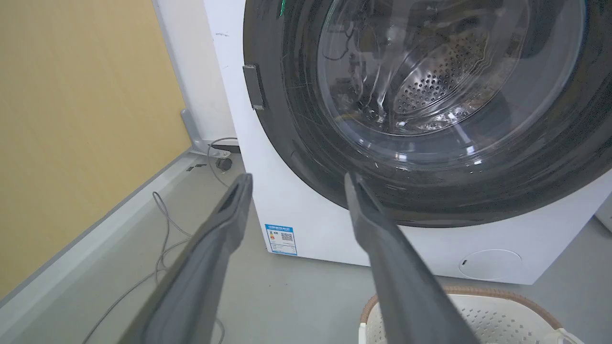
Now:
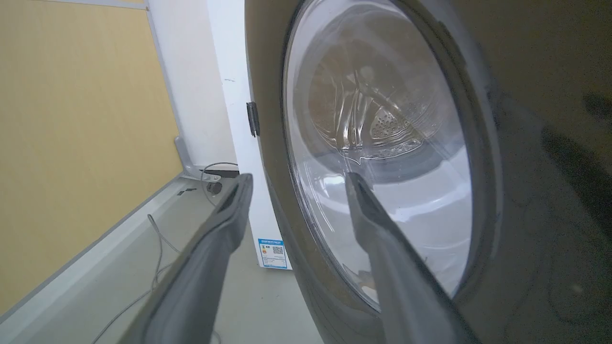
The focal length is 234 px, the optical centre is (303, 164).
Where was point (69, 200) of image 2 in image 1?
[69, 178]
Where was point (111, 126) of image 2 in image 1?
[109, 98]
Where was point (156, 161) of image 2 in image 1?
[161, 136]
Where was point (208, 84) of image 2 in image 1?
[213, 51]
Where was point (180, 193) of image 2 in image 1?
[189, 169]
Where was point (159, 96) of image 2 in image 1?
[161, 65]
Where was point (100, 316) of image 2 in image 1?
[104, 296]
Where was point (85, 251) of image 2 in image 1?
[90, 229]
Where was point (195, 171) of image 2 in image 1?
[204, 146]
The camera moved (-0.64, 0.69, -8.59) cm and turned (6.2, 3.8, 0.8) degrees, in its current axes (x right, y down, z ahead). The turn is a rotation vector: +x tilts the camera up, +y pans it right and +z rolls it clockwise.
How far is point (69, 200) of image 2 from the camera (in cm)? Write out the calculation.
In image 1: (69, 178)
Lens distortion: too large to triangulate
Depth ≈ 67.1 cm
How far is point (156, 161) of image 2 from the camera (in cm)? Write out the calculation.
In image 1: (161, 136)
Lens distortion: small
With the camera's turn undone = (161, 136) rotated by (-6.2, -3.8, -0.8) degrees = (140, 163)
Shift in x = 140 - 156 = -16 px
Pixels from centre = 140 - 303 = -163 px
Depth = (focal length * move right - pixels from centre * move ahead) / shift = (234 * (-0.64) - (-163) * (-8.59)) / (-16) = (-149.76 - 1400.17) / (-16) = -1549.93 / (-16) = 96.9 cm
